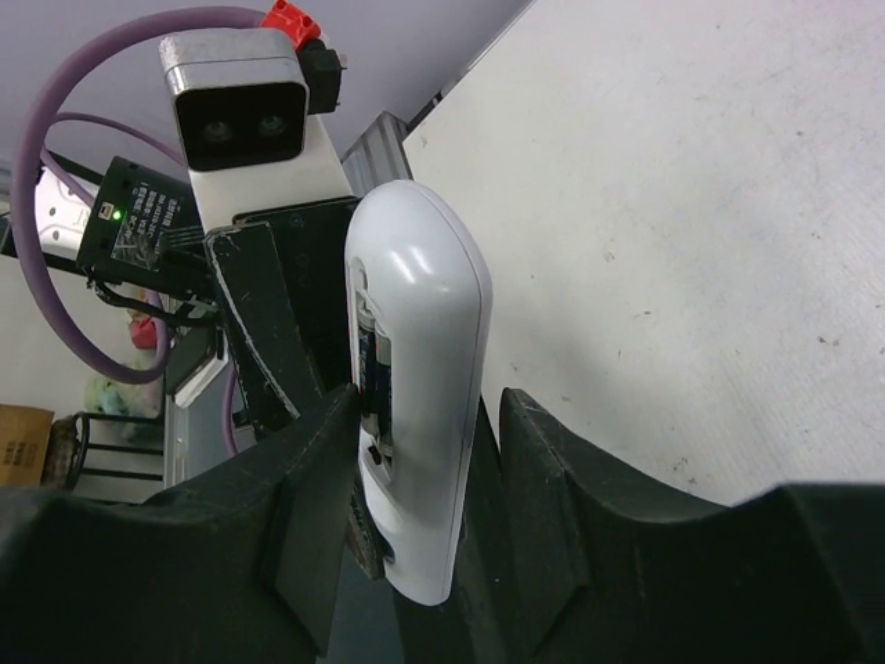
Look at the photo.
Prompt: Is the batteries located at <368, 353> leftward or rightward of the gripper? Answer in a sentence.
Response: With respect to the fingers, the batteries located at <368, 353> is located on the left.

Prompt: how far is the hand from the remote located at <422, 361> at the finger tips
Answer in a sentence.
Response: The Euclidean distance from the gripper fingertips to the remote located at <422, 361> is 3.6 cm.

